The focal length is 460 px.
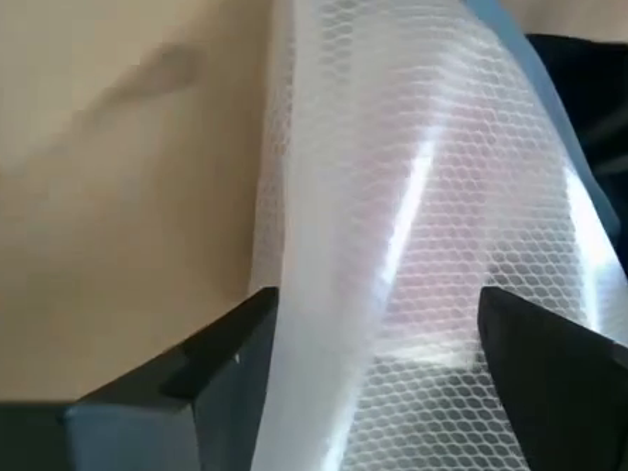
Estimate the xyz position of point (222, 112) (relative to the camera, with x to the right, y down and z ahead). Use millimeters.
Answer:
(-26, -35, 130)

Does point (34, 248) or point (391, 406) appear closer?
point (34, 248)

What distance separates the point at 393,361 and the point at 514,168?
0.077 meters

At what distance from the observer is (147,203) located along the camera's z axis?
11.9 cm

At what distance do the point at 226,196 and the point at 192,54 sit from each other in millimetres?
39

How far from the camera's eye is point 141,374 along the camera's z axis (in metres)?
0.066

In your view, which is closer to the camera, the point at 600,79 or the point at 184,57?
the point at 184,57

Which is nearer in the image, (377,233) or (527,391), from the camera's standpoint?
(527,391)

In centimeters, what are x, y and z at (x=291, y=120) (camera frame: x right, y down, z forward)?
(-0.6, -3.2, 12.9)

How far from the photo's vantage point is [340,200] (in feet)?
0.428

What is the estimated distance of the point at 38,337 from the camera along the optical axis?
0.349 feet

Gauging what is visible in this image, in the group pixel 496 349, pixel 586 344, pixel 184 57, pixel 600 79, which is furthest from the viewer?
pixel 600 79

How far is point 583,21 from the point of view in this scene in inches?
10.81

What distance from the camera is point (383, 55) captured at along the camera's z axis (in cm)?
13.3

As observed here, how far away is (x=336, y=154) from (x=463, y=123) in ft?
0.145

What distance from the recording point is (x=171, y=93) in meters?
0.121

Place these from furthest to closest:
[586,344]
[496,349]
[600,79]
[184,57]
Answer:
[600,79] > [184,57] > [496,349] > [586,344]

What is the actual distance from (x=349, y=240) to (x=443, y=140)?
4.4 cm

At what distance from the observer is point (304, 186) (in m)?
0.129

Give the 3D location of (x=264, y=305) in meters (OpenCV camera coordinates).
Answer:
(-0.010, 0.014, 0.092)

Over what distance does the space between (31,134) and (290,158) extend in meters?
0.060

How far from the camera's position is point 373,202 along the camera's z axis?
5.17 inches

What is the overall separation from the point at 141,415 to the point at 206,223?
88 mm
